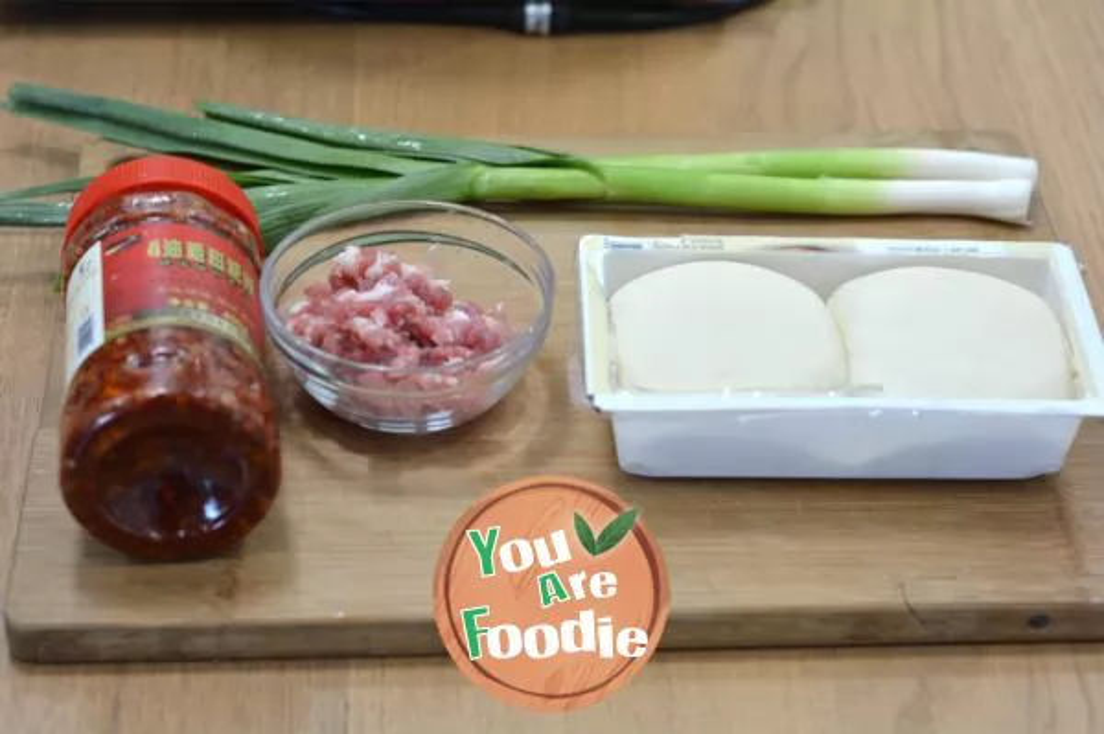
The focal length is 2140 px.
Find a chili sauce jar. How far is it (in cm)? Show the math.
Pixel: (164, 363)
Opposite edges: (157, 157), (172, 558)
Size in the image = sqrt((172 - 157)**2 + (558 - 157)**2) = 401 px
Real size ~ 14.6 cm
Distance from the camera = focal length * real size / size in the image = 2140 * 14.6 / 401 = 77.9 cm
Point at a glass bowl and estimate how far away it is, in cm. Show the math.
Pixel: (457, 267)
Opposite edges: (265, 319), (552, 300)
Size in the image = sqrt((552 - 265)**2 + (319 - 300)**2) = 288 px
Real size ~ 11.9 cm
Distance from the camera = focal length * real size / size in the image = 2140 * 11.9 / 288 = 88.4 cm
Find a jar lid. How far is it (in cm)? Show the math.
Pixel: (166, 183)
Opposite edges: (85, 186), (243, 192)
Size in the image = sqrt((243 - 85)**2 + (192 - 186)**2) = 158 px
Real size ~ 6.1 cm
Distance from the camera = focal length * real size / size in the image = 2140 * 6.1 / 158 = 82.6 cm
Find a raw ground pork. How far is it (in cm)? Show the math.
Pixel: (398, 328)
Opposite edges: (306, 289), (486, 367)
Size in the image = sqrt((486 - 306)**2 + (367 - 289)**2) = 196 px
Real size ~ 7.7 cm
Distance from the camera = focal length * real size / size in the image = 2140 * 7.7 / 196 = 84.1 cm
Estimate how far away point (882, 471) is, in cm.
83.2
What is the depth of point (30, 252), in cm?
92.7
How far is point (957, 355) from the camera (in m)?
0.826
